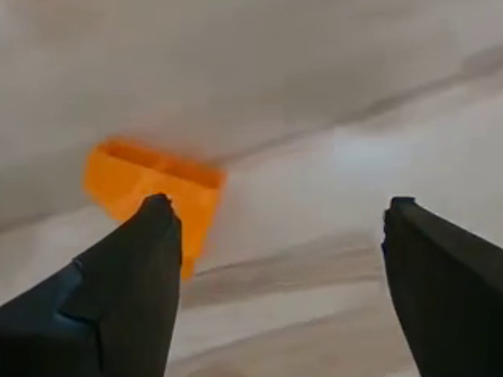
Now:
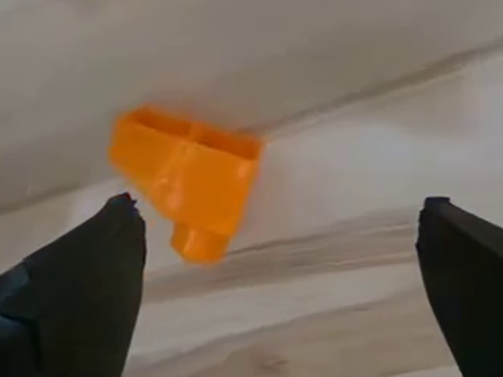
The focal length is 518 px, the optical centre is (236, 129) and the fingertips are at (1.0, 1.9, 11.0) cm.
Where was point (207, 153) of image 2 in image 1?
[175, 182]
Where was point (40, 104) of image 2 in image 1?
[14, 136]
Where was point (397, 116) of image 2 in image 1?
[342, 151]
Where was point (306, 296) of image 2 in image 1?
[263, 315]
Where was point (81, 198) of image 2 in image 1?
[51, 226]
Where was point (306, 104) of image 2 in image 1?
[260, 138]
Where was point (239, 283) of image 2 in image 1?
[202, 304]
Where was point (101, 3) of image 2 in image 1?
[74, 46]
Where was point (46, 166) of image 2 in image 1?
[19, 195]
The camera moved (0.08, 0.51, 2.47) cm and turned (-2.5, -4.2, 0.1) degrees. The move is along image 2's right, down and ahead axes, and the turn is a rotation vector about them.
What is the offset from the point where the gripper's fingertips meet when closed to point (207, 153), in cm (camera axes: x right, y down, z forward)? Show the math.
In image 1: (175, 182)
Lens distortion: small
With the camera's turn undone = (175, 182) rotated by (2.5, 4.2, -0.1) degrees = (213, 159)
Shift in x = 213 - 207 = 6 px, too small to triangulate
Estimated depth ≈ 21.7 cm
Right of the camera = (x - centre x) * depth / focal length = (207 - 236) * 21.7 / 518 = -1.2 cm
Down from the camera = (y - centre y) * depth / focal length = (153 - 129) * 21.7 / 518 = 1.0 cm
Offset = (right, down, depth) - fingertips = (-1.2, 1.0, 21.7) - (1.0, 1.9, 11.0) = (-2.2, -0.9, 10.7) cm
Would the fingertips close on that exact spot? no
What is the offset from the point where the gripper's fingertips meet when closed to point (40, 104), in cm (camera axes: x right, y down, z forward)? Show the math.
In image 1: (14, 136)
Lens distortion: small
With the camera's turn undone = (14, 136) rotated by (2.5, 4.2, -0.1) degrees = (58, 114)
Shift in x = 58 - 40 = 18 px
Pixels from centre = 58 - 236 = -178 px
Depth = (focal length * move right - pixels from centre * move ahead) / shift = (518 * 0.08 - (-178) * 2.47) / 18 = (41.44 - (-439.66)) / 18 = 481.1 / 18 = 26.7 cm
Right of the camera = (x - centre x) * depth / focal length = (40 - 236) * 26.7 / 518 = -10.1 cm
Down from the camera = (y - centre y) * depth / focal length = (104 - 129) * 26.7 / 518 = -1.3 cm
Offset = (right, down, depth) - fingertips = (-10.1, -1.3, 26.7) - (1.0, 1.9, 11.0) = (-11.1, -3.2, 15.7) cm
Would the fingertips close on that exact spot? no
